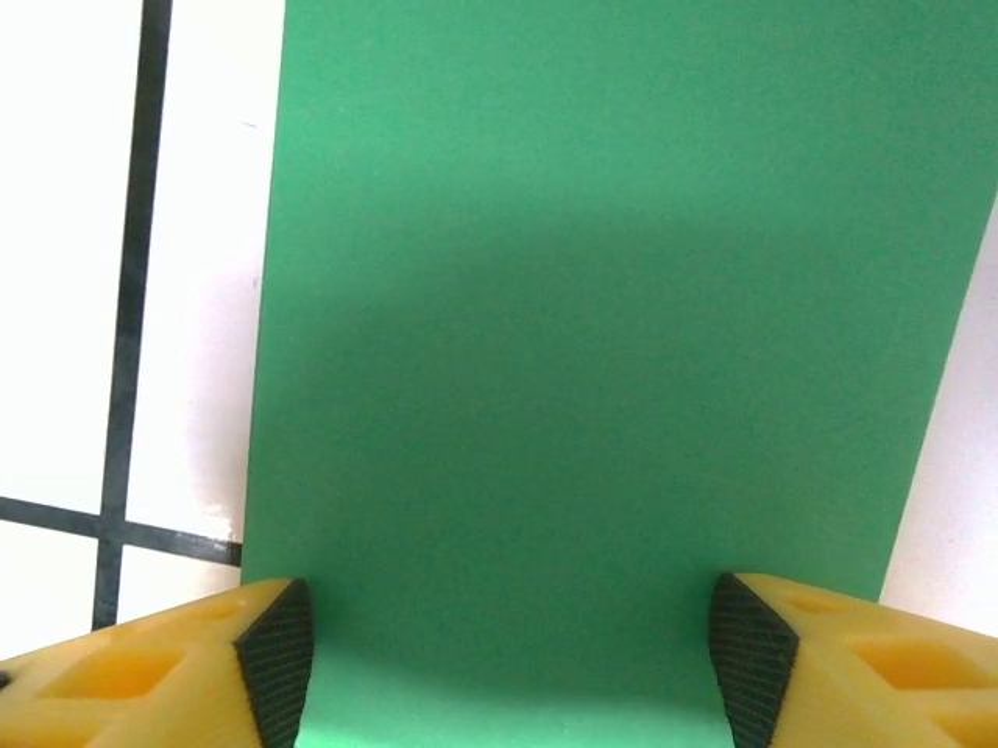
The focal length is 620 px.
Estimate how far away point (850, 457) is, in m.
0.089
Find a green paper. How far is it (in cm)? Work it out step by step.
Pixel: (618, 265)
Edges: (258, 373), (939, 373)
Span in the image = 939 - 258 = 681 px
True span ~ 9.7 cm
Depth = focal length * true span / span in the image = 620 * 9.7 / 681 = 8.8 cm
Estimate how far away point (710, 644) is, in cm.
9.3
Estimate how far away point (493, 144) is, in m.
0.083
